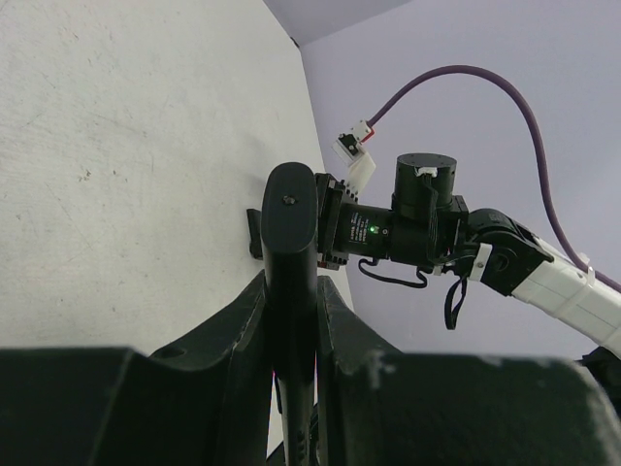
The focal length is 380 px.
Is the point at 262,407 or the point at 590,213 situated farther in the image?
the point at 590,213

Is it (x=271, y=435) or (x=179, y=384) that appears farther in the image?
(x=271, y=435)

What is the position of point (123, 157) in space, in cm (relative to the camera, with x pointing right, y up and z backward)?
(-14.3, 6.1, -29.2)

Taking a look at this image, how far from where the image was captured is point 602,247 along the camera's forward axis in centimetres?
70.9

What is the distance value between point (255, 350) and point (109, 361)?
0.182 ft

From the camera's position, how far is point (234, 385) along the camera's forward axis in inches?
2.52

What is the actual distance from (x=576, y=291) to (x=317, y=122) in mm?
673

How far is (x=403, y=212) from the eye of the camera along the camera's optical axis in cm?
37.8

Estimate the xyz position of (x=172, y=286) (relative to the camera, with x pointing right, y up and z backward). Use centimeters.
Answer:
(-11.1, -4.0, -31.1)

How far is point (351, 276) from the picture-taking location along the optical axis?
2.837ft

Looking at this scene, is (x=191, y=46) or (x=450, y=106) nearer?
(x=191, y=46)

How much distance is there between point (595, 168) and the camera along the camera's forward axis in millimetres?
717

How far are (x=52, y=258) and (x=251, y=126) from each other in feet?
1.190

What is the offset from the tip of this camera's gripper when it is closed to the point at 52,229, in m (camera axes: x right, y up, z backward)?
(-0.147, 0.022, -0.075)

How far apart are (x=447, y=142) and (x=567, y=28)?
0.998ft

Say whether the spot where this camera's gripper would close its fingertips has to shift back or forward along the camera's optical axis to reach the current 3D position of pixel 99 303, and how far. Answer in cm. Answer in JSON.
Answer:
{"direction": "forward", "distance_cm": 9.5}

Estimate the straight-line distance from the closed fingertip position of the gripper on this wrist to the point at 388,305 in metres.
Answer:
0.721

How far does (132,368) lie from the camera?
3.5 centimetres

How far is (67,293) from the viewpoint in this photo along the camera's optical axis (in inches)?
8.85

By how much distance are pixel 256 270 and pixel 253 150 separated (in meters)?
0.172

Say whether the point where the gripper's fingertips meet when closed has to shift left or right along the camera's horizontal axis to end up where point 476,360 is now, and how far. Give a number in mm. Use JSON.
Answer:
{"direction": "right", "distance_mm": 20}

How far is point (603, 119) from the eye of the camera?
0.716 metres

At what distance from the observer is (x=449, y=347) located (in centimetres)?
78.8

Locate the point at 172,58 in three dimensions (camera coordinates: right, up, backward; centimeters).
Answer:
(-13.9, 18.2, -38.5)

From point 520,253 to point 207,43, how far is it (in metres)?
0.425

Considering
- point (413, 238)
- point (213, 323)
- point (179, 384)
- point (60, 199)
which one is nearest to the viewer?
point (179, 384)

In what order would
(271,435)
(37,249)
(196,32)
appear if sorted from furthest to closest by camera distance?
(196,32) → (271,435) → (37,249)
